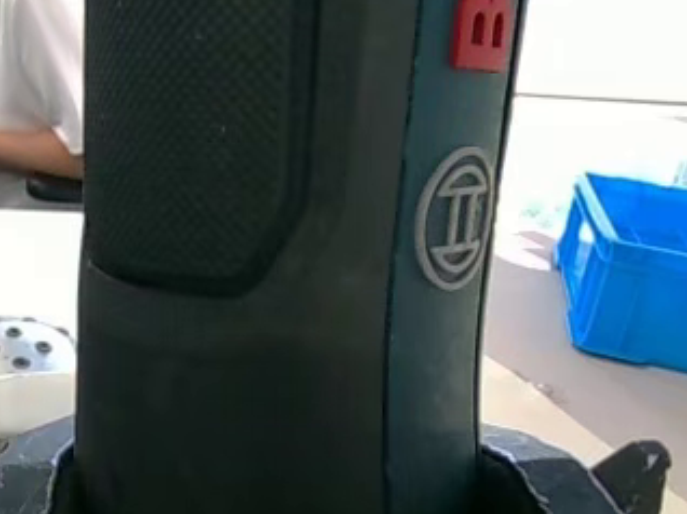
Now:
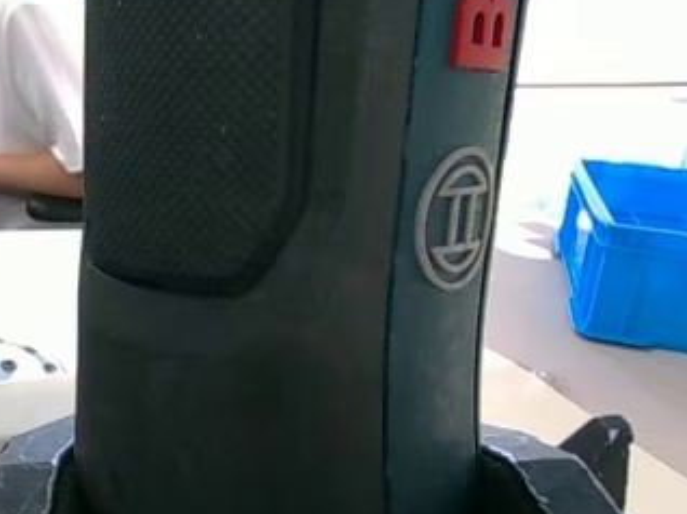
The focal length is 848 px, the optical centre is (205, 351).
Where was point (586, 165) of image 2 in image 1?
[591, 179]
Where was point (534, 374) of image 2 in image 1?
[532, 385]
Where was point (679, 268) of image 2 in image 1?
[679, 288]
